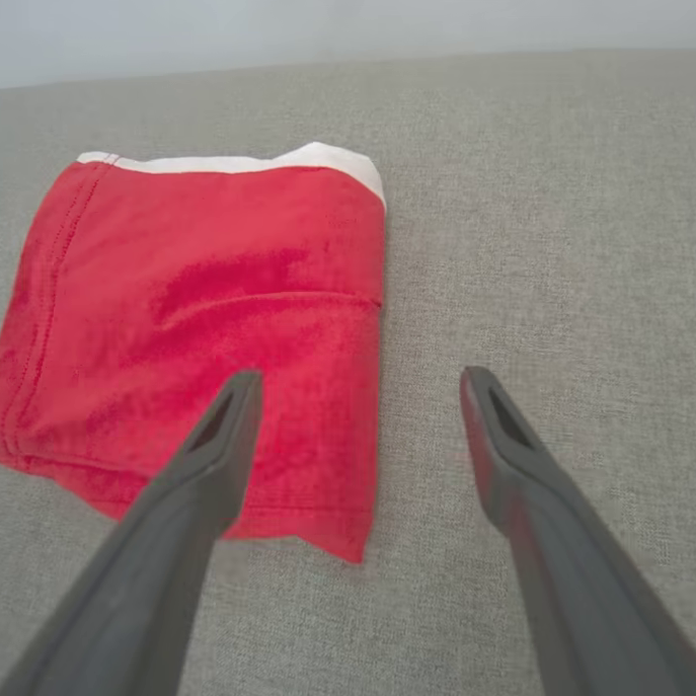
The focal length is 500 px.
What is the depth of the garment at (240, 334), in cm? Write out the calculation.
Actual size ≈ 16.7 cm
Opposite edges: (12, 290), (379, 361)
Apparent size = √((379 − 12)² + (361 − 290)²) = 374 px
Distance from the camera = focal length × actual size ÷ apparent size = 500 × 16.7 ÷ 374 = 22.3 cm
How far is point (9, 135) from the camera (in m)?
0.384
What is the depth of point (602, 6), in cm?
42.4
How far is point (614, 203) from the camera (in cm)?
24.4
